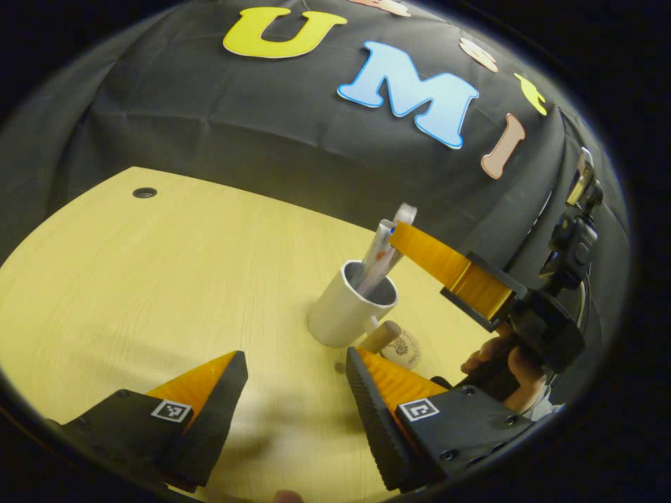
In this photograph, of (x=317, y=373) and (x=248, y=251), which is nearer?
(x=317, y=373)

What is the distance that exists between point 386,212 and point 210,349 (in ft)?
2.127

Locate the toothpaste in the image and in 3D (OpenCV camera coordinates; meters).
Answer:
[376, 255], at (0.048, 0.005, 0.255)

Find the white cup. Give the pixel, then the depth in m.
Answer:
[348,311], 0.258 m

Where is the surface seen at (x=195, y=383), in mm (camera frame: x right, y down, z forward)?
(-71, 80, 81)

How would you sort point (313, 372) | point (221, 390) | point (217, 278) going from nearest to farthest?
point (221, 390), point (313, 372), point (217, 278)

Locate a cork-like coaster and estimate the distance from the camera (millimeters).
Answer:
(399,346), 355 millimeters

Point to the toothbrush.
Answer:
(402, 216)

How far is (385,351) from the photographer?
0.327m

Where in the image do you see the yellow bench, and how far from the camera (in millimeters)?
(144, 279), 224 millimeters

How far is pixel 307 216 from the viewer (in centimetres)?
62.3

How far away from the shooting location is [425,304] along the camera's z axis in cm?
52.1

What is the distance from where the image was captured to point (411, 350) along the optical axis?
0.360 meters

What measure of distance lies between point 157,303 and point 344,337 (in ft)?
0.836

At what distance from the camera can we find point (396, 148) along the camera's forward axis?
1.870 ft

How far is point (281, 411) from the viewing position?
0.181 meters

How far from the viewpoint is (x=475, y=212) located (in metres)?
0.680

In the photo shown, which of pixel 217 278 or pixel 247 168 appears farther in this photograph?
pixel 247 168

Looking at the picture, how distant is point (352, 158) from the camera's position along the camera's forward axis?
1.897ft

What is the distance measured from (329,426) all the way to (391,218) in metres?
0.670

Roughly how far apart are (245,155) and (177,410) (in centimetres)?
63.2

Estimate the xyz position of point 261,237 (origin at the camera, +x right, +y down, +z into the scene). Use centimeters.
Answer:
(-15.2, -3.4, 44.1)
